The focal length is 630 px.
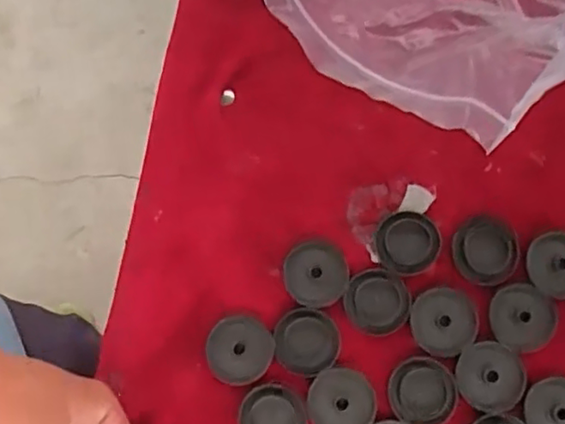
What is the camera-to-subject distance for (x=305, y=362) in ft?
1.02

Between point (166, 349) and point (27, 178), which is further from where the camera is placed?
point (27, 178)

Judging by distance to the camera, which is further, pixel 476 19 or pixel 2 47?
pixel 2 47

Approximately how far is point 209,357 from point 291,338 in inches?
1.64

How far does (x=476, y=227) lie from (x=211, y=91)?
0.522 feet

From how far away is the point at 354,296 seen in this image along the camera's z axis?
0.32 meters

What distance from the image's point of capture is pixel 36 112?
1131 mm

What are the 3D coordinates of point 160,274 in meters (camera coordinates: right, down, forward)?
(-0.063, 0.032, 0.324)

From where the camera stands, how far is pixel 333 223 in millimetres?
333

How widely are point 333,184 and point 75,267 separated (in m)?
0.82

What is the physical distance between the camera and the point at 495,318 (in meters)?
0.32

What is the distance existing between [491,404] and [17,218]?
951 millimetres

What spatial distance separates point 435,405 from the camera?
1.009ft

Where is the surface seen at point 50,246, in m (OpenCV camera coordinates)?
(-0.396, 0.059, 1.062)

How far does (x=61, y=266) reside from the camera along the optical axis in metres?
1.06

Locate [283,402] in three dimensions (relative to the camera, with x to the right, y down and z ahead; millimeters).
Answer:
(0, 92, 307)

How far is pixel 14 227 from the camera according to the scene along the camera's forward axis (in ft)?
3.51

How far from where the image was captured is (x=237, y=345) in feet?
1.03

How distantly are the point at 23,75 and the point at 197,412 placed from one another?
1.06m

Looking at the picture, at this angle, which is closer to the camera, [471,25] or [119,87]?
[471,25]

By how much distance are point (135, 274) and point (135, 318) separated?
2.3cm
